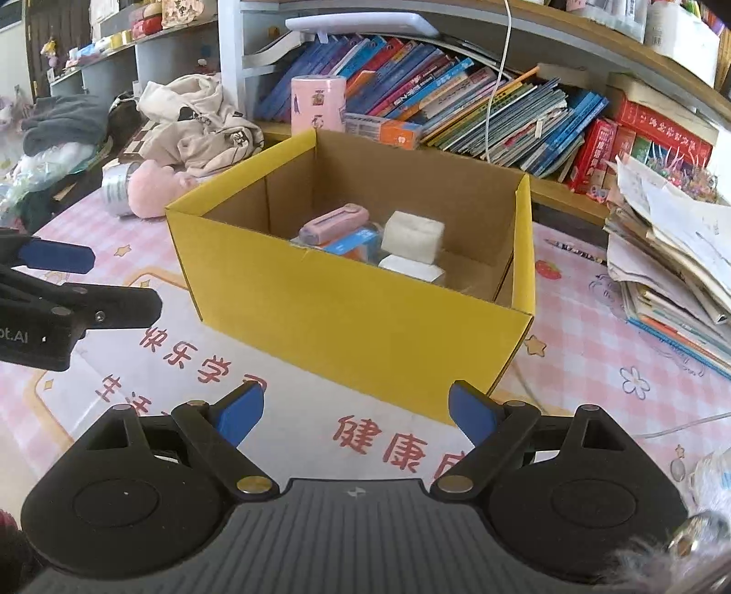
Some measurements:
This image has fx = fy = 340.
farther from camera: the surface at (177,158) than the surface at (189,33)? nope
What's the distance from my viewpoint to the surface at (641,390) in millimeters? 247 mm
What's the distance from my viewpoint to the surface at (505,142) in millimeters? 489 mm
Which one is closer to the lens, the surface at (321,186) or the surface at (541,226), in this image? the surface at (321,186)
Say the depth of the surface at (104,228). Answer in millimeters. 420 mm
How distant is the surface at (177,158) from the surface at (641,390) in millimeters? 782 mm
